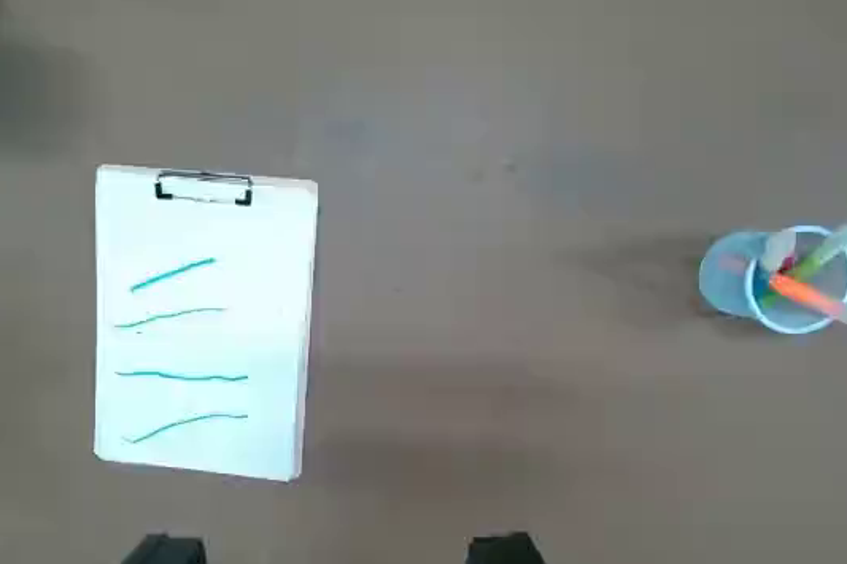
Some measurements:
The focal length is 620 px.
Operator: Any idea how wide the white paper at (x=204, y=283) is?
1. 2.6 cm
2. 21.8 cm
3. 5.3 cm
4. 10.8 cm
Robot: 2
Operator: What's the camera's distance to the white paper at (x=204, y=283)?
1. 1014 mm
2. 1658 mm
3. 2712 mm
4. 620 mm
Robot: 4
